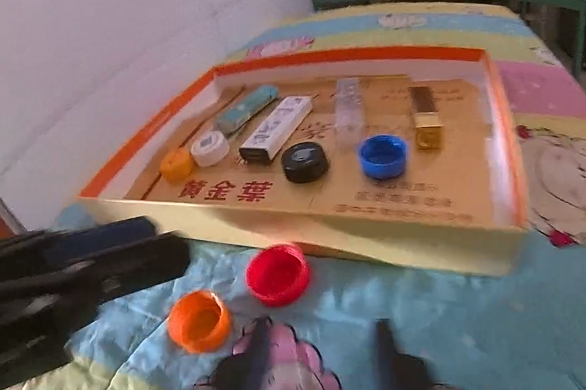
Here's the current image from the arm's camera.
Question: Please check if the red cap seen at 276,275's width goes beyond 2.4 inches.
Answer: no

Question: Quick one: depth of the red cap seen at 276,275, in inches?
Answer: 7 inches

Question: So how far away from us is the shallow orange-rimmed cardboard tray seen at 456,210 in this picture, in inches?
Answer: 7 inches

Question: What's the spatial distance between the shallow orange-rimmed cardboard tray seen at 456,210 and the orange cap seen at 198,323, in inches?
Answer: 6 inches

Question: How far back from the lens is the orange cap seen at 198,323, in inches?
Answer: 6 inches

